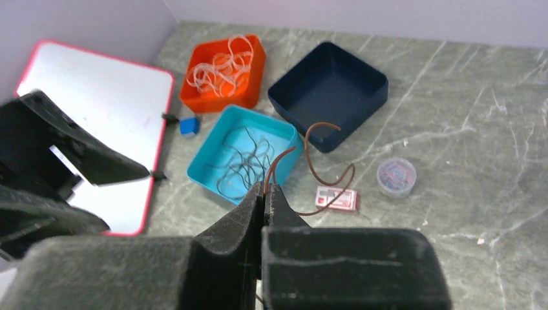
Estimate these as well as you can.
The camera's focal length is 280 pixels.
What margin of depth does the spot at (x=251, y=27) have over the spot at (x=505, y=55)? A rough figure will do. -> 262 mm
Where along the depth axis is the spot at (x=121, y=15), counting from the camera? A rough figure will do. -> 779 mm
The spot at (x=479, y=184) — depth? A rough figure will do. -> 455 mm
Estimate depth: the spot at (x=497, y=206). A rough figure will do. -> 434 mm
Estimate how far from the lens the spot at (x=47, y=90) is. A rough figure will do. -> 607 mm
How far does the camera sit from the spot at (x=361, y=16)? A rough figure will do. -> 622 mm
